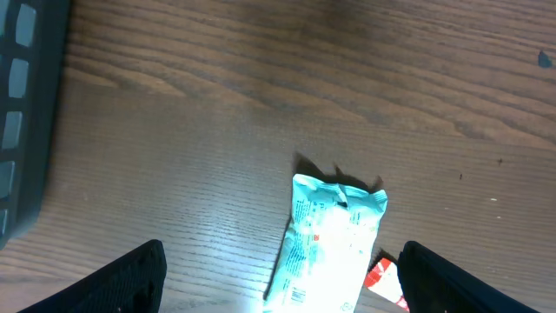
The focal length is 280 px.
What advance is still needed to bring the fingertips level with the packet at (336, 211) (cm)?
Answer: 11.7 centimeters
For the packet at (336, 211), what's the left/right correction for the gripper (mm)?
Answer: 47 millimeters right
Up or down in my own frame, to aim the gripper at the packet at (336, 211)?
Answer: down
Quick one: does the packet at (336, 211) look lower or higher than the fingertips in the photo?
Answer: higher
